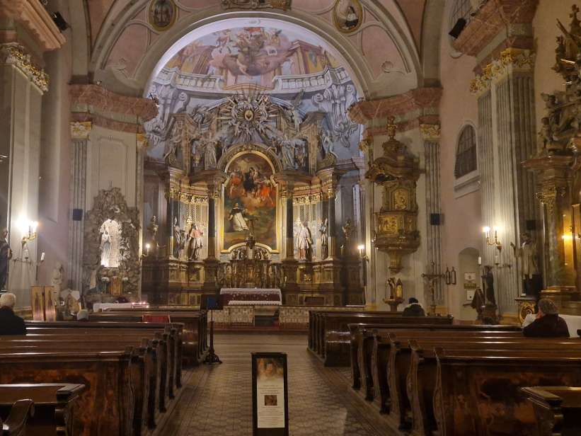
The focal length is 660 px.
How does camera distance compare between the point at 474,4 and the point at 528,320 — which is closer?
the point at 528,320

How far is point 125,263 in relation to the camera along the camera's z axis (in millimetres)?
18997

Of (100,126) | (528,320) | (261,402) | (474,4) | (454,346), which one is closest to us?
(261,402)

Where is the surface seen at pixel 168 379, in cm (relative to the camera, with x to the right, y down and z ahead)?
(-153, 201, 818)

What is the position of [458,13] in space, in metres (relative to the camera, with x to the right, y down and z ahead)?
(4.54, -5.56, 17.95)

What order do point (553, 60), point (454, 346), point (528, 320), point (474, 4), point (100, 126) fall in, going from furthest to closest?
point (100, 126) → point (474, 4) → point (553, 60) → point (528, 320) → point (454, 346)

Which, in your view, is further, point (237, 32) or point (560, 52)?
point (237, 32)

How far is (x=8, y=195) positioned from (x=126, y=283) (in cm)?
690

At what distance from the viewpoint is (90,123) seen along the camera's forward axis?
18.6 metres

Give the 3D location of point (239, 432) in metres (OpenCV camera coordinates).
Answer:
(-0.51, 2.13, 6.49)

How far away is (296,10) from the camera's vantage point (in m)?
21.1

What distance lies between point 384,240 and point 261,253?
8367mm

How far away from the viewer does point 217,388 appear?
9.32 metres

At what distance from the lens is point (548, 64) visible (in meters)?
12.5

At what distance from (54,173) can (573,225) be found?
1262cm

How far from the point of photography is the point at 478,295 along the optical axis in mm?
14047

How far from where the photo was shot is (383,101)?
20.3 metres

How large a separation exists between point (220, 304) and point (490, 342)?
256 inches

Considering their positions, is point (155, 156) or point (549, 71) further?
point (155, 156)

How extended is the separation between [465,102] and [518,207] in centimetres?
506

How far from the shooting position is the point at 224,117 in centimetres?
2714

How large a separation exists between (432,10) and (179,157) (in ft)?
39.1

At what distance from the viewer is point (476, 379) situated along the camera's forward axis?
202 inches
